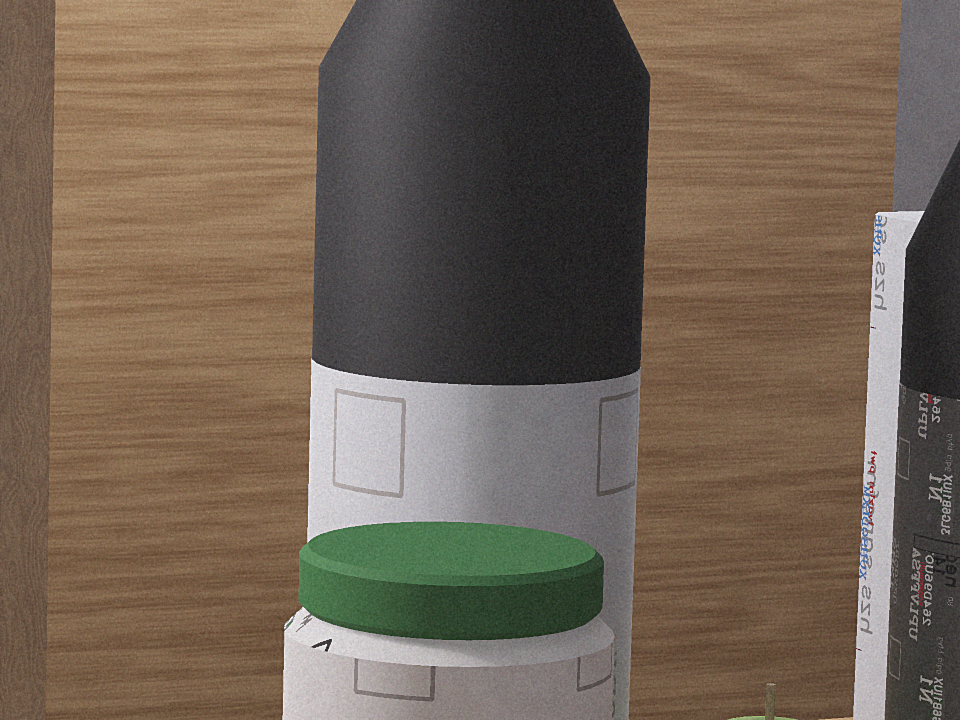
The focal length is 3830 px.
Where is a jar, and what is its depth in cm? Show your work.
Pixel: (448, 626)
Opposite edges: (289, 620), (601, 620)
Size in the image = 601 - 289 = 312 px
True size: about 7.3 cm
Depth = focal length * true size / size in the image = 3830 * 7.3 / 312 = 89.6 cm
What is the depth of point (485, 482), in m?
0.984
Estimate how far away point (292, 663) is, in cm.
89.2
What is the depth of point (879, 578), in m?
1.151
